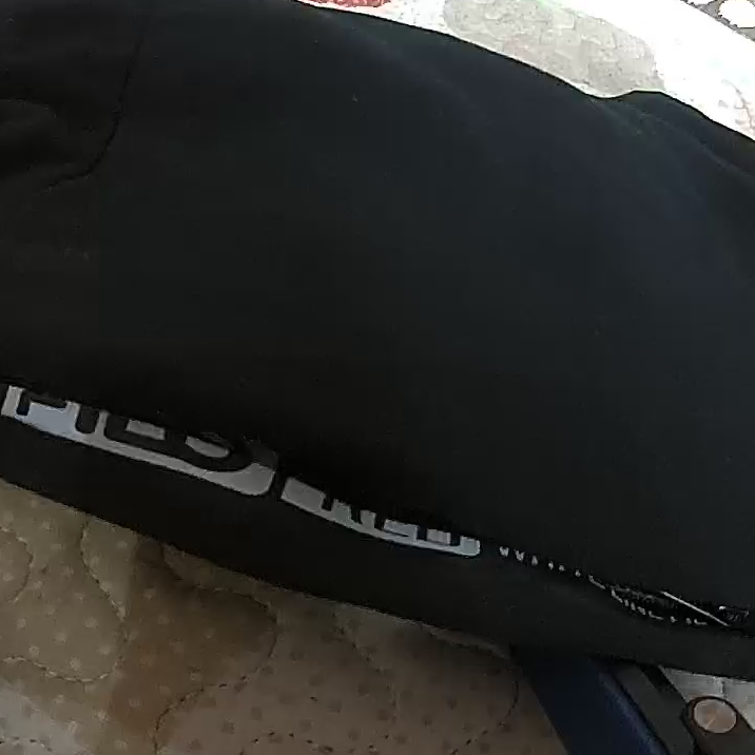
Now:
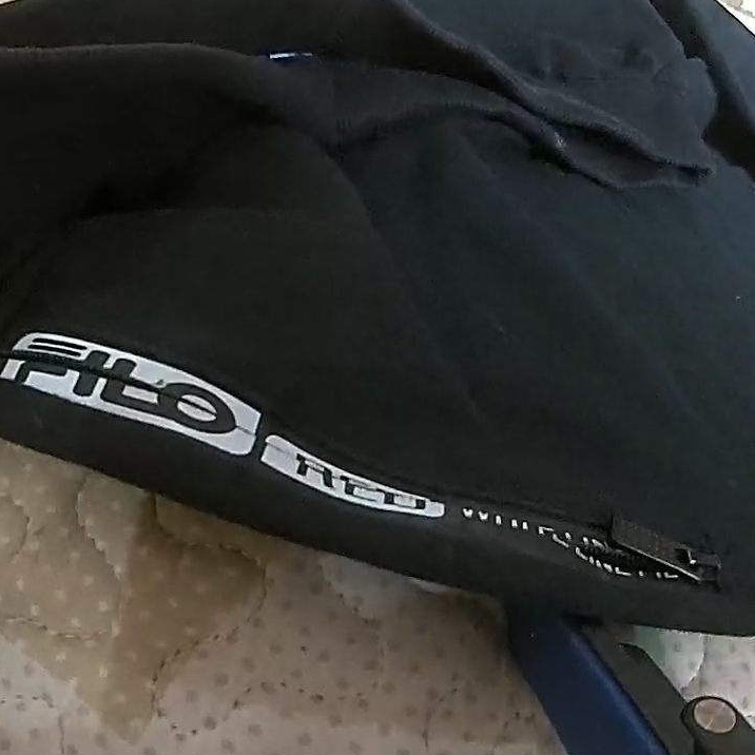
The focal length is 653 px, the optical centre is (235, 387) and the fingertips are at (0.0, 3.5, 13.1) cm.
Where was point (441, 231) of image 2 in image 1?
[467, 268]
